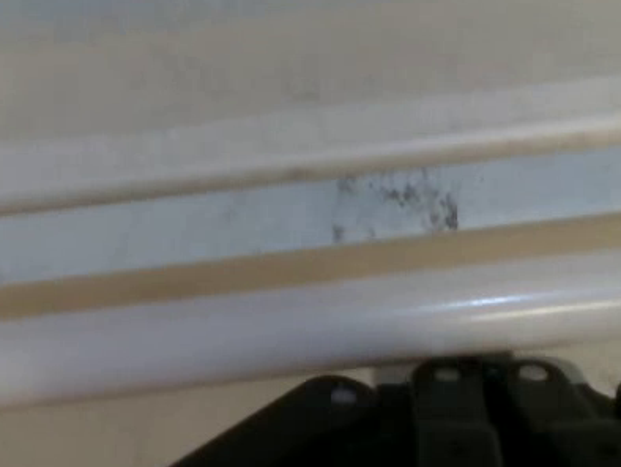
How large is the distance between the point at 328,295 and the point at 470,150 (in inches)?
1.86

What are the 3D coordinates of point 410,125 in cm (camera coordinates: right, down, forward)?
(1.4, -1.5, 12.8)

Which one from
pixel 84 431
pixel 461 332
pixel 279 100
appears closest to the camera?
pixel 279 100

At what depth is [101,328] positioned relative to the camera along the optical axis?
6.48 inches

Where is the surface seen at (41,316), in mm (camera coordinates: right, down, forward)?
(-47, 14, 167)

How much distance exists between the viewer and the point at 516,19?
0.141 metres

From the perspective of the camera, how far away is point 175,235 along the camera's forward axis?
25.9 centimetres

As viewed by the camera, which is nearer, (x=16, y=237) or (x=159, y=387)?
(x=159, y=387)

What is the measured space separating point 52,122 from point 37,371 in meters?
0.050

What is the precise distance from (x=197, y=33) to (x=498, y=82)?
4.5 centimetres

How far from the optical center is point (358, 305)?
0.164 meters

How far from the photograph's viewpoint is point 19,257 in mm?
258

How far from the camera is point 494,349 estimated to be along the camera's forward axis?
164 mm

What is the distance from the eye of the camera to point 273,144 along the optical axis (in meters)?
0.127

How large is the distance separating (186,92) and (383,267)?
52mm

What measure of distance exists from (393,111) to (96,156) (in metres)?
0.041

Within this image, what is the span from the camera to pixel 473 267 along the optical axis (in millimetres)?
166

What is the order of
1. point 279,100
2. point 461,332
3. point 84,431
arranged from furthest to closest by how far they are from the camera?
point 84,431
point 461,332
point 279,100

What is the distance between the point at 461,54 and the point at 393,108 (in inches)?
0.58

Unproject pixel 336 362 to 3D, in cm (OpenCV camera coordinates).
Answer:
(0.4, 2.2, 16.6)

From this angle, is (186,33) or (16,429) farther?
(16,429)

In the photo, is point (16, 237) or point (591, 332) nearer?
point (591, 332)

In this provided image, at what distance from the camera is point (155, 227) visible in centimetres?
26.1
